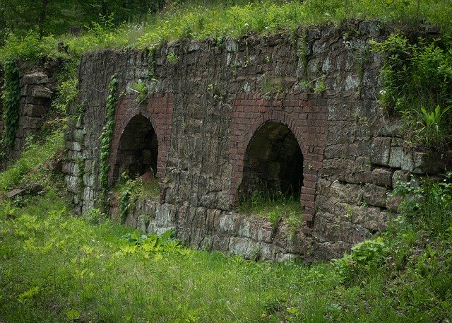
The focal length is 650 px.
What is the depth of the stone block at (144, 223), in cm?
1114.5
